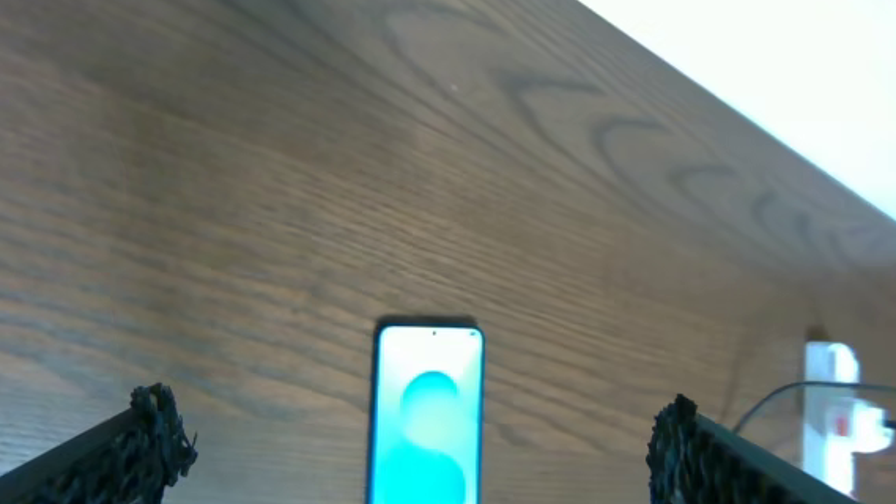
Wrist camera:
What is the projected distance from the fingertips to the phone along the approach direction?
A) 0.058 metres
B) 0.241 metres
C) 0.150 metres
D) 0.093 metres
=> C
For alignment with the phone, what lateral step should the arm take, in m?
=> Right by 0.005 metres
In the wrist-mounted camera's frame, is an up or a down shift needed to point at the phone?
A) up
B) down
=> B
